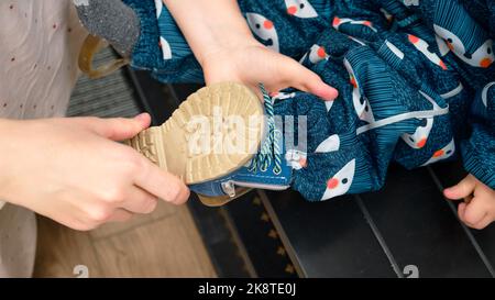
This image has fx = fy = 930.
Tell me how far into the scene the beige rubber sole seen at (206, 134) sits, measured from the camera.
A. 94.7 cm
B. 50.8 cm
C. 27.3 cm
A.
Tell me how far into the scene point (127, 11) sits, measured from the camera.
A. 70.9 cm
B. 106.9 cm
B.
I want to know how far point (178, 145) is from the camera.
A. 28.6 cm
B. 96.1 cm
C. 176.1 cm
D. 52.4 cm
B.
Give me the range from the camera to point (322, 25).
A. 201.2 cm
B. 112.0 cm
B.
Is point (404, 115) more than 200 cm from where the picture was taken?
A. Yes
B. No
B.
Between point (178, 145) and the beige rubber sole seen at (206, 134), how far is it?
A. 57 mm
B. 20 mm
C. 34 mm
C.
